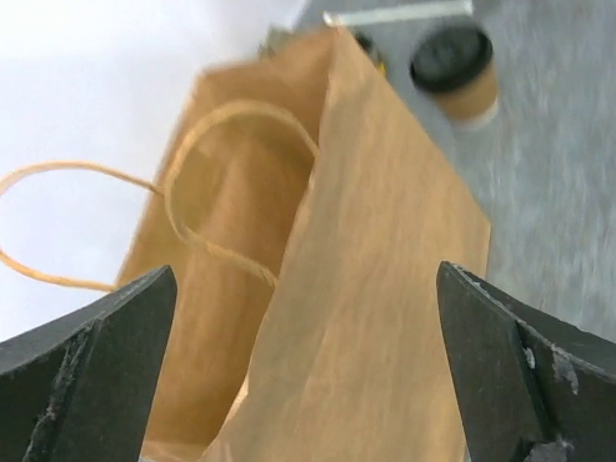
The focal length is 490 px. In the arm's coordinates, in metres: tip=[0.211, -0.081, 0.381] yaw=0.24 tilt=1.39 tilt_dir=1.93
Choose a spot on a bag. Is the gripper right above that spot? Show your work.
Bag: pixel (306, 211)
Spot straight below the gripper: (541, 399)
Offset right in the picture ≈ -0.041 m
Offset up in the picture ≈ 0.061 m
Picture right, in the arm's axes = (cos(yaw), sin(yaw)) = (cos(0.24), sin(0.24)) = (0.971, 0.238)
Picture up, in the arm's axes = (-sin(yaw), cos(yaw)) = (-0.238, 0.971)
Move = offset right × picture right + offset up × picture up = -0.041 × (0.971, 0.238) + 0.061 × (-0.238, 0.971) = (-0.054, 0.049) m
Target = tip + move = (0.211, -0.081) + (-0.054, 0.049) = (0.157, -0.032) m
Length of the move = √((-0.054)² + 0.049²) = 0.073 m
Lined up (within 0.02 m)? 0.073 ≥ 0.02, so no
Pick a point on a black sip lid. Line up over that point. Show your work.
Black sip lid: pixel (454, 55)
Spot straight below the gripper: (541, 399)
Offset right in the picture ≈ 0.000 m
Offset up in the picture ≈ 0.326 m
Picture right, in the arm's axes = (cos(yaw), sin(yaw)) = (cos(0.24), sin(0.24)) = (0.971, 0.238)
Picture up, in the arm's axes = (-sin(yaw), cos(yaw)) = (-0.238, 0.971)
Move = offset right × picture right + offset up × picture up = 0.000 × (0.971, 0.238) + 0.326 × (-0.238, 0.971) = (-0.078, 0.317) m
Target = tip + move = (0.211, -0.081) + (-0.078, 0.317) = (0.133, 0.236) m
Length of the move = √((-0.078)² + 0.317²) = 0.326 m
Lined up before moving (within 0.02 m)? 0.326 ≥ 0.02, so no
